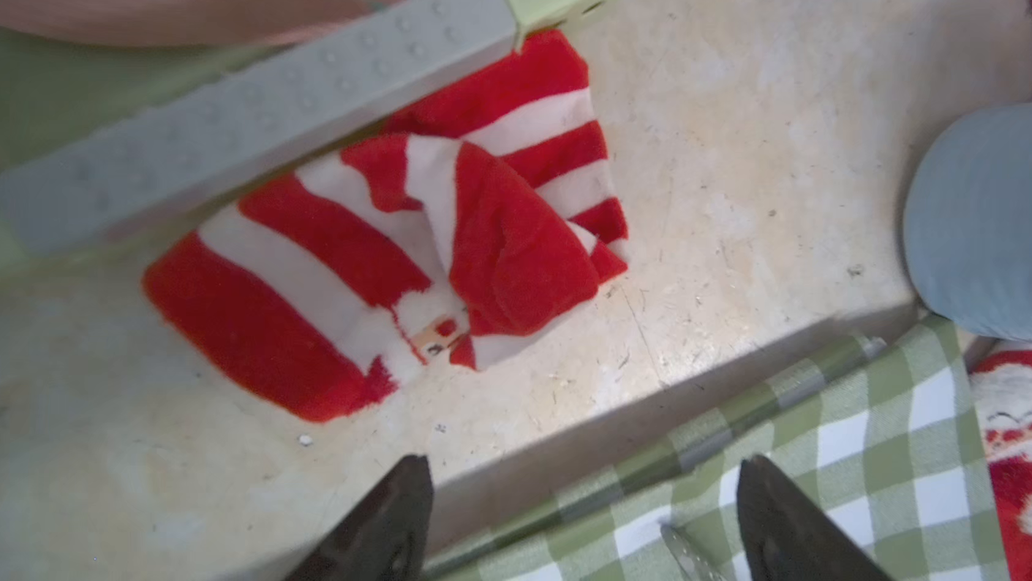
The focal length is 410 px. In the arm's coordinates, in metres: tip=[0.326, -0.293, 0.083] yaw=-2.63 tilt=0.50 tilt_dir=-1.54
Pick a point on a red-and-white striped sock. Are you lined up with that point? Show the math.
Red-and-white striped sock: pixel (353, 253)
Where the gripper would land: (532, 372)
Error right in the image ≈ -0.057 m
Error up in the image ≈ 0.044 m
Image right, in the arm's axes = (cos(yaw), sin(yaw)) = (cos(-2.63), sin(-2.63)) = (-0.872, -0.490)
Image up, in the arm's axes = (-sin(yaw), cos(yaw)) = (0.490, -0.872)
Move = error right · image right + error up · image up = -0.057 · (-0.872, -0.490) + 0.044 · (0.490, -0.872) = (0.071, -0.010) m
Goal = tip + move = (0.326, -0.293) + (0.071, -0.010) = (0.397, -0.303) m
Length of the move = √(0.071² + (-0.010)²) = 0.072 m
Lined up (within 0.02 m)? 0.072 ≥ 0.02, so no
